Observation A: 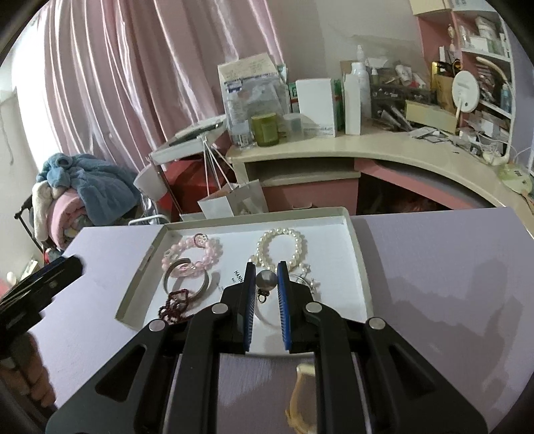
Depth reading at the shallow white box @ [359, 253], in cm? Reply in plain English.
Roughly 21.0 centimetres from the viewpoint.
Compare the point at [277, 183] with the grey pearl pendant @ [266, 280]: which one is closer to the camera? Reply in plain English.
The closer one is the grey pearl pendant @ [266, 280].
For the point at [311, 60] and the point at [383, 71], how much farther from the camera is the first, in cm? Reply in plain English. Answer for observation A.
Estimated 12.7 centimetres.
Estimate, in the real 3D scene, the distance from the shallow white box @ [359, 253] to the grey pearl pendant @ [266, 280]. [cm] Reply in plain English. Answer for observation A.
Best guess: 13.6 centimetres.
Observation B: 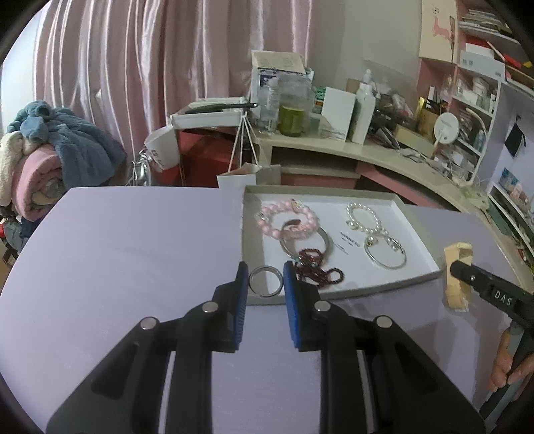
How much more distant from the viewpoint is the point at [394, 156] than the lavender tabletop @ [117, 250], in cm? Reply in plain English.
Estimated 43.8 centimetres.
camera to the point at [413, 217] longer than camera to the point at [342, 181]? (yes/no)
No.
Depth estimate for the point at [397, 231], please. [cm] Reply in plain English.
The camera is 30.7 centimetres from the point at [397, 231].
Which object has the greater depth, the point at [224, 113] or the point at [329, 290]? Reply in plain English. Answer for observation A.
It's the point at [224, 113].
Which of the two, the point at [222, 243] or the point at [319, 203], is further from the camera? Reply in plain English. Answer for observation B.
The point at [319, 203] is more distant.
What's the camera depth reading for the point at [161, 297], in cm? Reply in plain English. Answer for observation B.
The point at [161, 297] sits about 19.4 centimetres away.
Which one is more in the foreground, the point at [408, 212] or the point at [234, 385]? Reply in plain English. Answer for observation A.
I'd say the point at [234, 385].
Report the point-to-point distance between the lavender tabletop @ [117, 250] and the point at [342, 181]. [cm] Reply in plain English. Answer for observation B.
Just about 71.5 centimetres.
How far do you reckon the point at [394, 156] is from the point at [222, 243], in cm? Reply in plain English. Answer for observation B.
My estimate is 74.5 centimetres.
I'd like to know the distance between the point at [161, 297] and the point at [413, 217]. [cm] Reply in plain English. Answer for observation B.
Approximately 40.8 centimetres.
